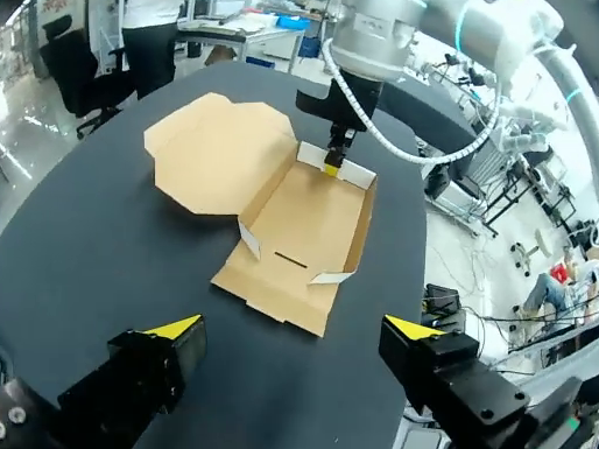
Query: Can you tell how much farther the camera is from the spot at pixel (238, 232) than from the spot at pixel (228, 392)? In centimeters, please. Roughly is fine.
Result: 11 centimeters
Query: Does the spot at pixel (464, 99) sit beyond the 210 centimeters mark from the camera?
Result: yes
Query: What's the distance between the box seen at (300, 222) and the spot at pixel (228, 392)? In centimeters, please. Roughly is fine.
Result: 24 centimeters
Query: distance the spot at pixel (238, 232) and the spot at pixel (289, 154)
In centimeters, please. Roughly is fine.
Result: 15 centimeters
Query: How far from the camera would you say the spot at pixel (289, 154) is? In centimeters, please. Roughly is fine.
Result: 38 centimeters
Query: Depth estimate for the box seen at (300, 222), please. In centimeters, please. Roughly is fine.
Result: 35 centimeters
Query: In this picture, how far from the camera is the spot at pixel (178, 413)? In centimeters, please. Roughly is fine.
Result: 17 centimeters
